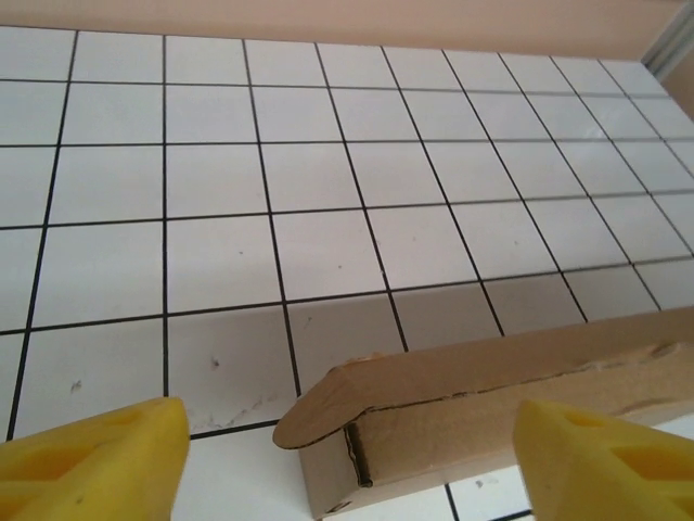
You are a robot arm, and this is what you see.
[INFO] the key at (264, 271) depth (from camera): not in frame
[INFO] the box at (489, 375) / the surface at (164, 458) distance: 14.0 cm
